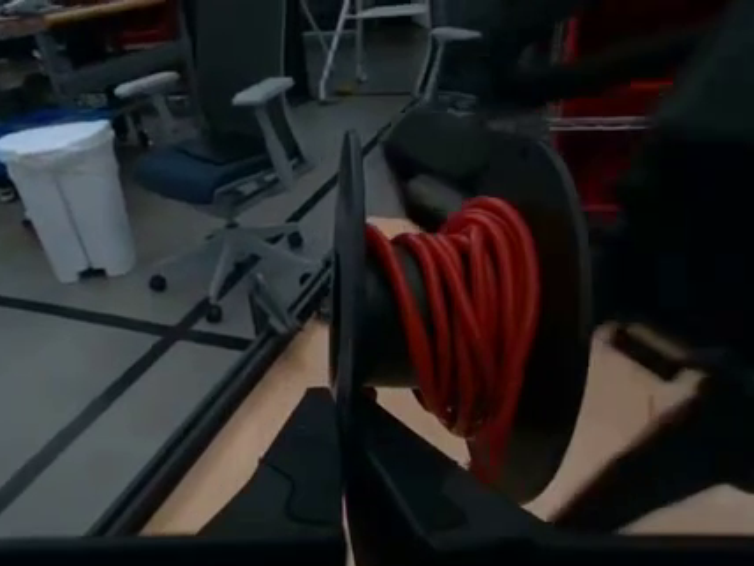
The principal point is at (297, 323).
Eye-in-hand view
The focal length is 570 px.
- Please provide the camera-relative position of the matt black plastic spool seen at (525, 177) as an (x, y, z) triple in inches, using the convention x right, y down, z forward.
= (2.0, -1.3, 5.0)
